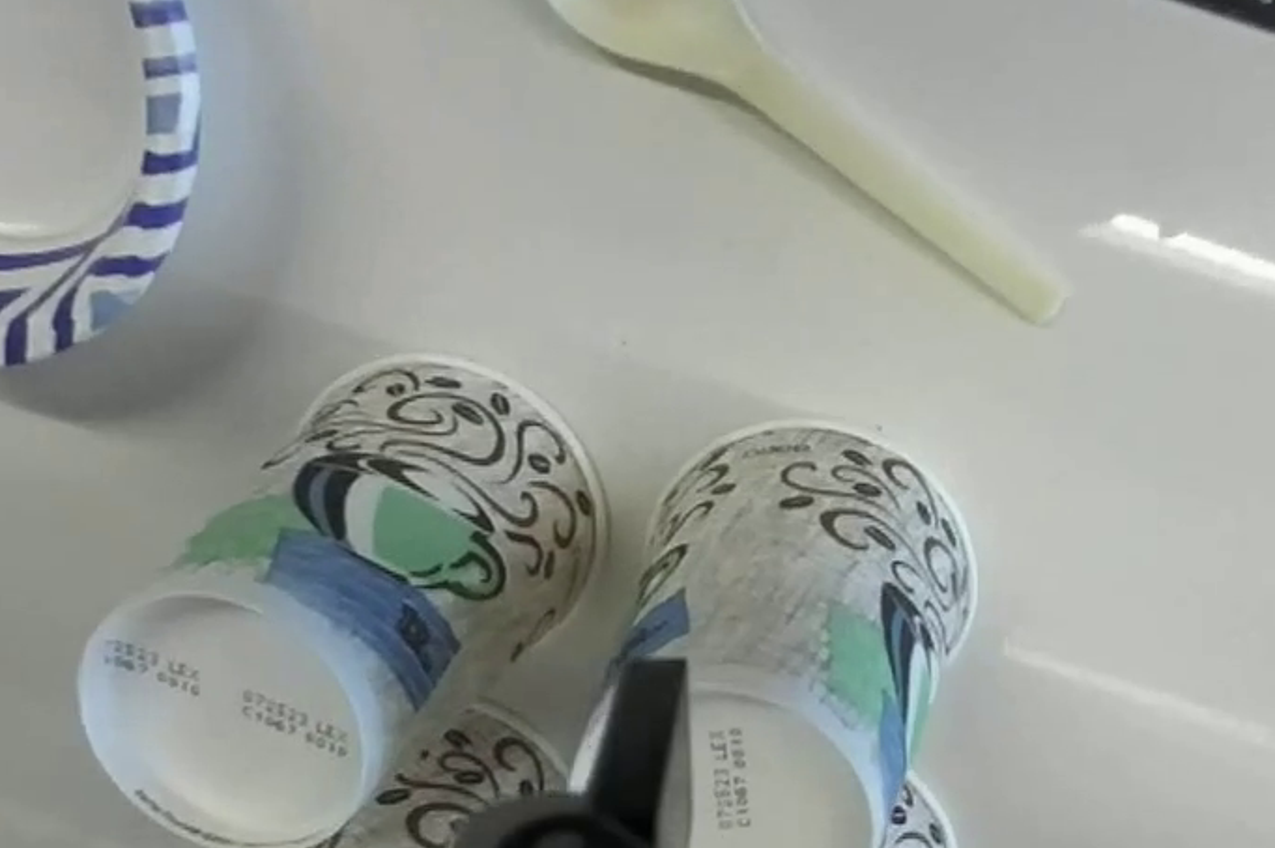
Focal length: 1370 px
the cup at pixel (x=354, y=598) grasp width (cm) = 6.3
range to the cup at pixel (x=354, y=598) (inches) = 10.5
